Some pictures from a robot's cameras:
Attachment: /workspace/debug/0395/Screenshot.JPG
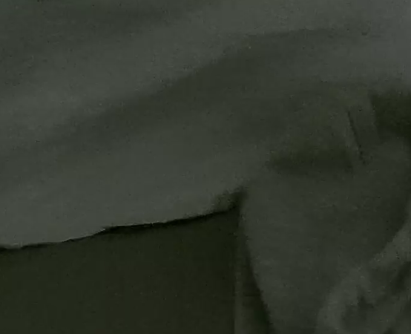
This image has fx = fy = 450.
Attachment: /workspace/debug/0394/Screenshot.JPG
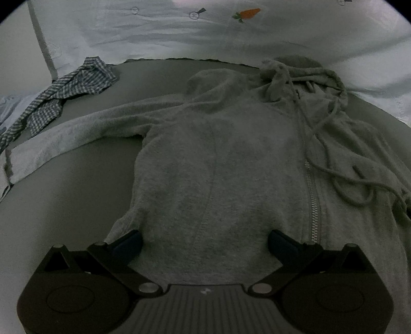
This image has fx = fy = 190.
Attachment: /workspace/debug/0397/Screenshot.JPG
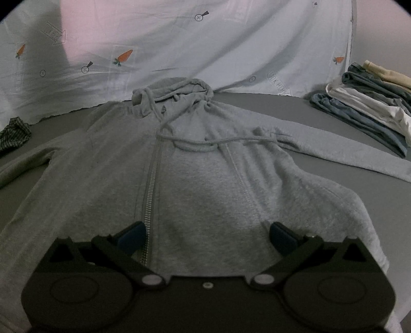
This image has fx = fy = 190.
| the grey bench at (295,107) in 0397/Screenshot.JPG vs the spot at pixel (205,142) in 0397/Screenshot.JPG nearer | the spot at pixel (205,142) in 0397/Screenshot.JPG |
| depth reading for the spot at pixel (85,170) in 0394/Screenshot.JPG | 191 mm |
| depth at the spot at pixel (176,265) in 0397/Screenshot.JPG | 109 mm |
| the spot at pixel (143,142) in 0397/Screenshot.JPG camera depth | 220 mm |
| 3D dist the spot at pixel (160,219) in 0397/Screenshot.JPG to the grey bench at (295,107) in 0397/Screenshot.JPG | 507 mm |
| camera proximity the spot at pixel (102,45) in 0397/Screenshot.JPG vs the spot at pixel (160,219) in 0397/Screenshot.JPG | the spot at pixel (160,219) in 0397/Screenshot.JPG |
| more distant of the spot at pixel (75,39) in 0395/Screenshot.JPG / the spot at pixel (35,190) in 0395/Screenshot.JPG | the spot at pixel (35,190) in 0395/Screenshot.JPG |
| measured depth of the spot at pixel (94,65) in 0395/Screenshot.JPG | 224 mm |
